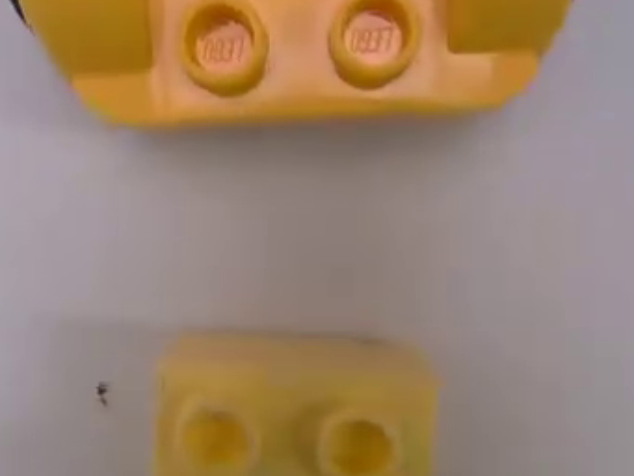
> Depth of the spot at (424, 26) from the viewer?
about 7.9 cm
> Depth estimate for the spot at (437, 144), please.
about 10.1 cm
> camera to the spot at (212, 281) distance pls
about 10.1 cm
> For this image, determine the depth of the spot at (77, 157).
about 10.0 cm
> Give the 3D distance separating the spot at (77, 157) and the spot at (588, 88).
about 7.0 cm
